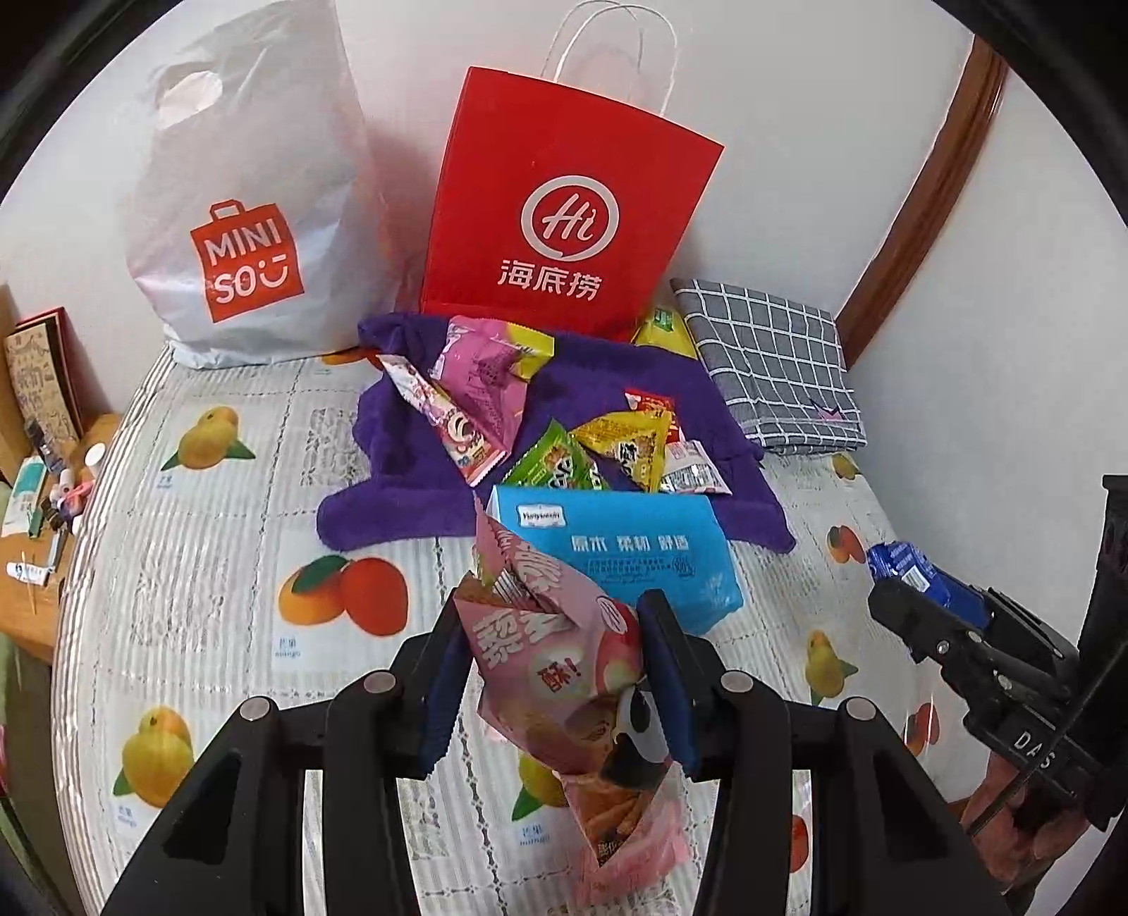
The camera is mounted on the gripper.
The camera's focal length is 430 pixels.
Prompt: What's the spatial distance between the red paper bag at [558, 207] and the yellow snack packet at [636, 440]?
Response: The distance from the red paper bag at [558, 207] to the yellow snack packet at [636, 440] is 20.6 centimetres.

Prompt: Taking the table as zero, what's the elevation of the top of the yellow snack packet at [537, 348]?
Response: Measured up from the table, the highest point of the yellow snack packet at [537, 348] is at 8.3 centimetres.

